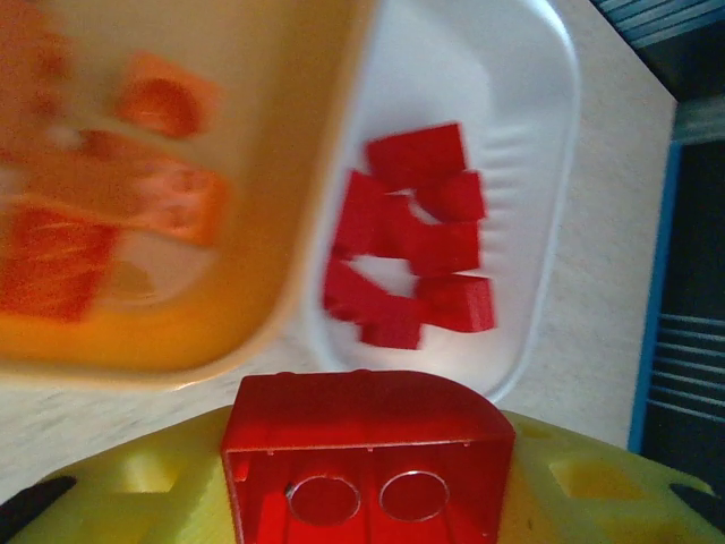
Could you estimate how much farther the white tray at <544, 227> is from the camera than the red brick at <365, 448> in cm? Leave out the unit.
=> 20.9
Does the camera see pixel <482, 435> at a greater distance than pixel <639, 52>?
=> No
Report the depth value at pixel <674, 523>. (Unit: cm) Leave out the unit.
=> 5.5
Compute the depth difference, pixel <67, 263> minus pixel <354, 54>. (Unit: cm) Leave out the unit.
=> -3.6
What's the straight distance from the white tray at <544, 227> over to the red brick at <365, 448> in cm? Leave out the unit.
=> 24.5
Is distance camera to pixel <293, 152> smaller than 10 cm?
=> No
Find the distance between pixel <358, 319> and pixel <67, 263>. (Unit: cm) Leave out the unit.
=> 13.1
